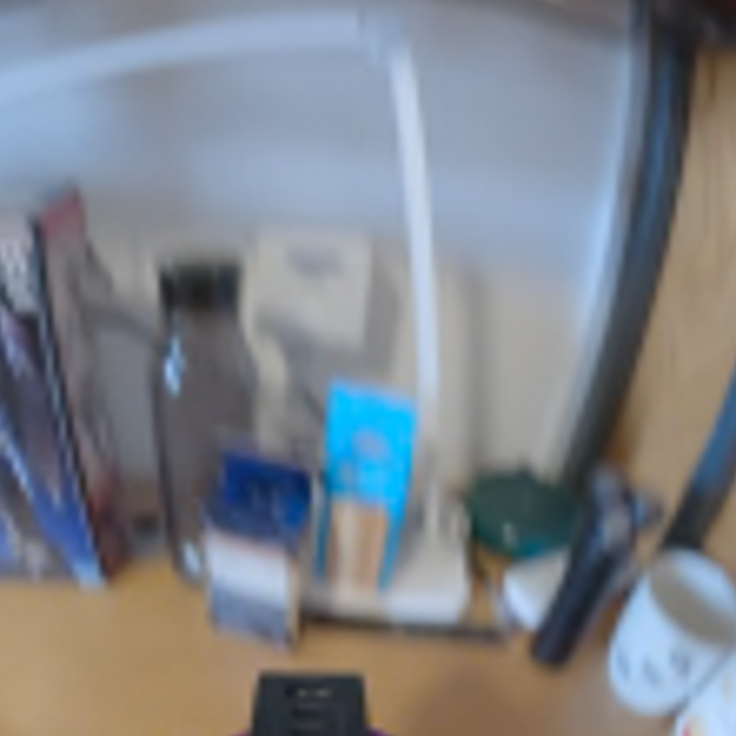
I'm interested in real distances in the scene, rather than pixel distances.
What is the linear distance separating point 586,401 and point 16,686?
58.2cm

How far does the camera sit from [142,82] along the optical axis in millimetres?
412

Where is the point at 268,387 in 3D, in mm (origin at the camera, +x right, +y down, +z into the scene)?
(-88, 16, 516)

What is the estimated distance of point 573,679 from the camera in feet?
1.255

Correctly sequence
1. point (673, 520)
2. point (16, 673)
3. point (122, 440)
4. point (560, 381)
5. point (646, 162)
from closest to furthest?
point (16, 673)
point (673, 520)
point (646, 162)
point (122, 440)
point (560, 381)

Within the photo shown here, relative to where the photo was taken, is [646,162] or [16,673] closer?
[16,673]

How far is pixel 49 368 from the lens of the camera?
1.036ft

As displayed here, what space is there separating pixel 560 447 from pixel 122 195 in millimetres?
508

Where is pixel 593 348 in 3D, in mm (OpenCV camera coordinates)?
(230, -30, 565)

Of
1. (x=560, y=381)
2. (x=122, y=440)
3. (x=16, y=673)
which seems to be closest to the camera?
(x=16, y=673)

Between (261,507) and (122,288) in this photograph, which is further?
(122,288)

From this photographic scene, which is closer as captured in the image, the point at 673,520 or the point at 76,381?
the point at 76,381

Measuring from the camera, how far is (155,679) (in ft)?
1.120

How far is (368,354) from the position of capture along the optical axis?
545 mm

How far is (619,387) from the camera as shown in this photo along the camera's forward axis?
554 mm

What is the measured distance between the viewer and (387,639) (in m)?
0.403

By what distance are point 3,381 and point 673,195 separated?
1.807ft

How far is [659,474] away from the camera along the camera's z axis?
0.493 metres

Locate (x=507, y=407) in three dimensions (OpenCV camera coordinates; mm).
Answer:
(146, 37, 595)

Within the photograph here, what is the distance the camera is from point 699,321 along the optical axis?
0.445m

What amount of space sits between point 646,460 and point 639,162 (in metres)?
0.283

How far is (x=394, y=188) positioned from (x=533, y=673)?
408 millimetres

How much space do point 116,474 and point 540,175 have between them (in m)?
0.457
